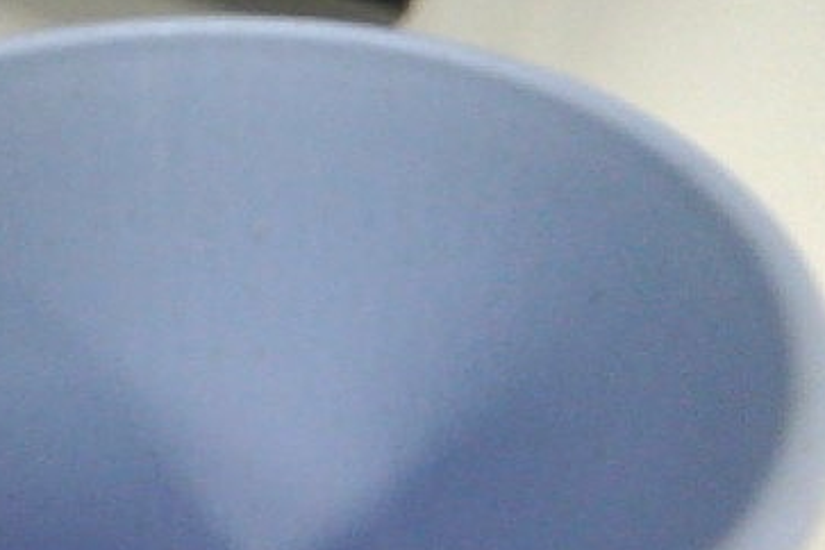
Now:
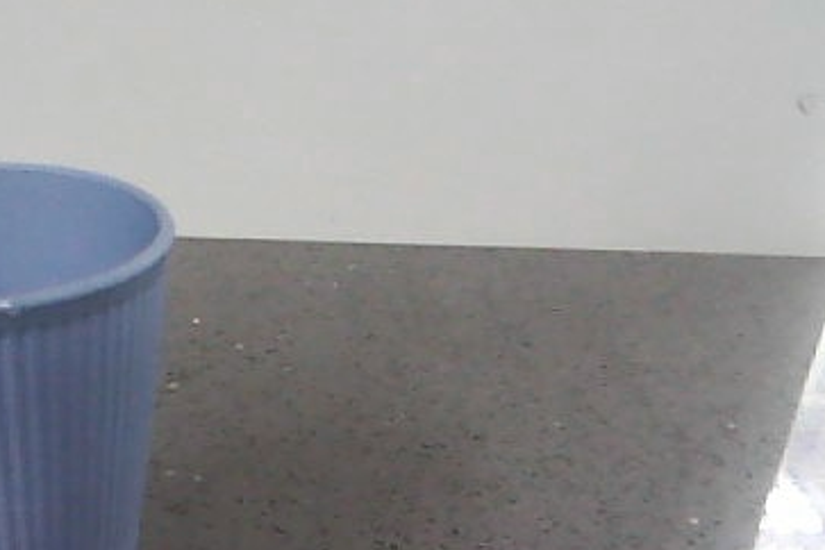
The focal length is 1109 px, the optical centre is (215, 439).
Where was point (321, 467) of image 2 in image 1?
out of view
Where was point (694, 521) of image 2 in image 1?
out of view
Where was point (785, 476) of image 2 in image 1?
out of view
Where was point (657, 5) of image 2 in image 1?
out of view
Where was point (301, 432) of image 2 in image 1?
out of view
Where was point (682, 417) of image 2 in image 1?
out of view
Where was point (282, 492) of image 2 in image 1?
out of view
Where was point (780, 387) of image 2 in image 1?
out of view
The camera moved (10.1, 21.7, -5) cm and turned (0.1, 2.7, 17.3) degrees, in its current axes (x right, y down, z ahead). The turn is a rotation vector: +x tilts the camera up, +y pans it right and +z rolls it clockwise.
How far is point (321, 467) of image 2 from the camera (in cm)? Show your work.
Match in image 1: out of view, so can't triangulate
Depth ≈ 35.4 cm
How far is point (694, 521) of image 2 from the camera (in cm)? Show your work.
Match in image 1: out of view, so can't triangulate
Depth ≈ 33.0 cm
